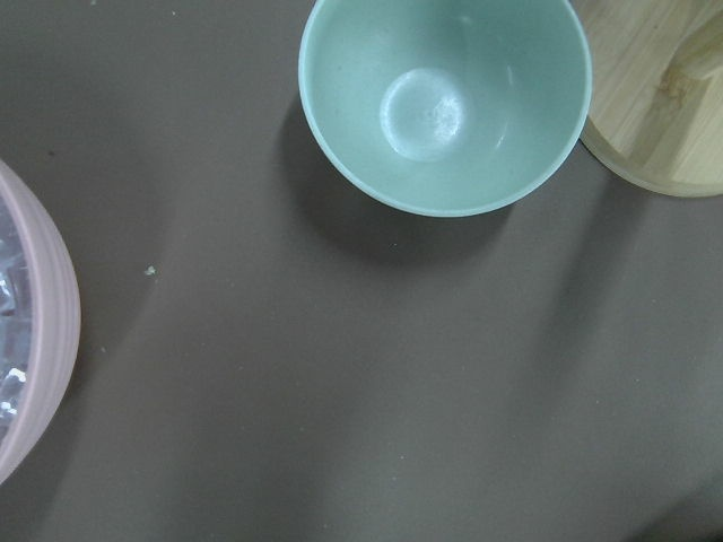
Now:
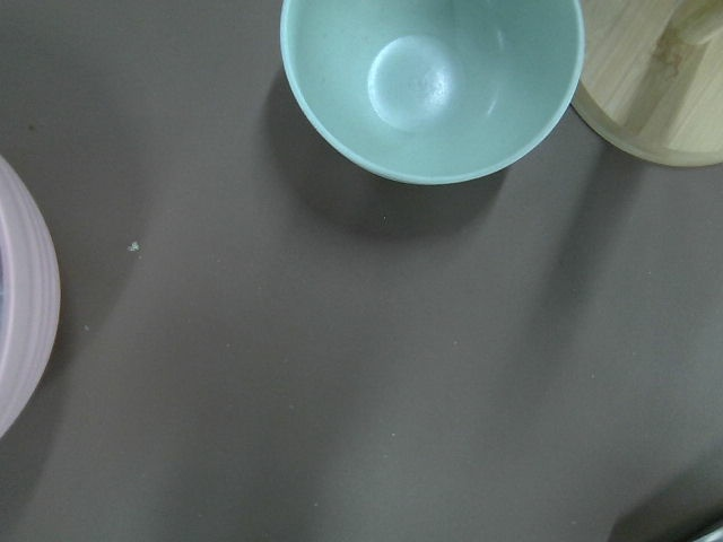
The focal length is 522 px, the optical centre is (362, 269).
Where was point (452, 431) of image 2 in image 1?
[459, 455]
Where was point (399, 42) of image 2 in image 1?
[411, 74]
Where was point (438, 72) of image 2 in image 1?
[449, 104]
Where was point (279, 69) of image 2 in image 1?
[295, 99]
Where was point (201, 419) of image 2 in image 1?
[214, 440]
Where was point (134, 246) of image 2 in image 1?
[151, 270]
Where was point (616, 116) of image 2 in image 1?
[621, 149]
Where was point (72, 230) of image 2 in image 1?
[90, 254]
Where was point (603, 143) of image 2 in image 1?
[610, 175]
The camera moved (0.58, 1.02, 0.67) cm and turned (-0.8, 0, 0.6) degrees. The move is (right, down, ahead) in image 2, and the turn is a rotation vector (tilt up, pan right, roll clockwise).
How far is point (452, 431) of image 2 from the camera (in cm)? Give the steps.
Same point in image 1: (459, 455)
Lens distortion: small
With the camera's turn undone = (459, 455) rotated by (0.8, 0, -0.6) degrees = (460, 446)
Disparity in y = 446 − 431 = 15 px
Pixels from centre = 446 − 269 = 177 px
Depth = (focal length × move down − pixels from centre × move ahead) / disparity = (522 × 1.02 − 177 × 0.67) / 15 = (532.44 − 118.59) / 15 = 413.85 / 15 = 27.6 cm
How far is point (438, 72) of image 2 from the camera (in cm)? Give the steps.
Same point in image 1: (449, 104)
Lens distortion: small
With the camera's turn undone = (449, 104) rotated by (0.8, 0, -0.6) degrees = (448, 95)
Disparity in y = 95 − 72 = 23 px
Pixels from centre = 95 − 269 = -174 px
Depth = (focal length × move down − pixels from centre × move ahead) / disparity = (522 × 1.02 − (-174) × 0.67) / 23 = (532.44 − (-116.58)) / 23 = 649.02 / 23 = 28.2 cm
